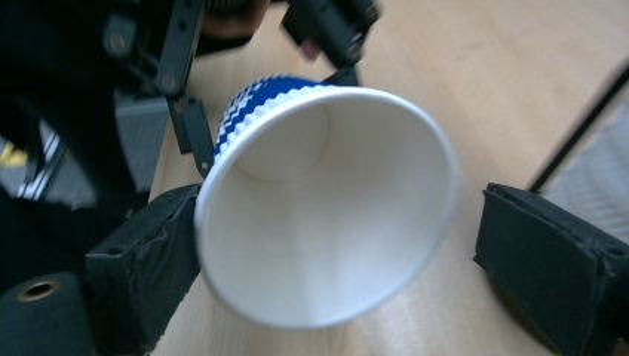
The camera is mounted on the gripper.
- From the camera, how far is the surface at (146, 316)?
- around 6.2 centimeters
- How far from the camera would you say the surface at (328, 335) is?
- around 17.3 centimeters
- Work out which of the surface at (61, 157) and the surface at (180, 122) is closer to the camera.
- the surface at (180, 122)
